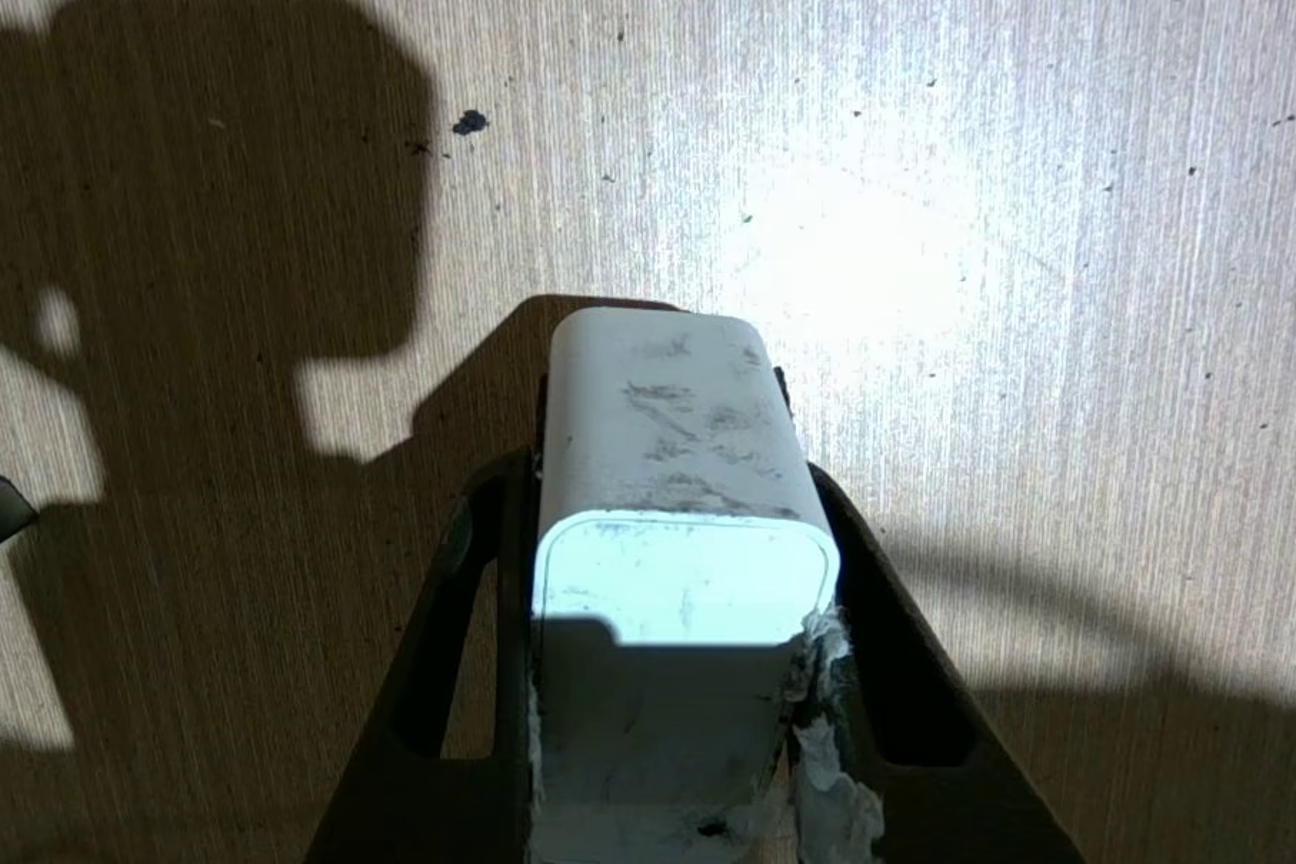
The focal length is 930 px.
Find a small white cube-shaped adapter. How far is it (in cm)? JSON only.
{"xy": [683, 550], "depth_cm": 9.3}
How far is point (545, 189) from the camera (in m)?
0.138
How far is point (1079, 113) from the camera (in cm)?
13.4
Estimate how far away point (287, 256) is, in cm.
14.1
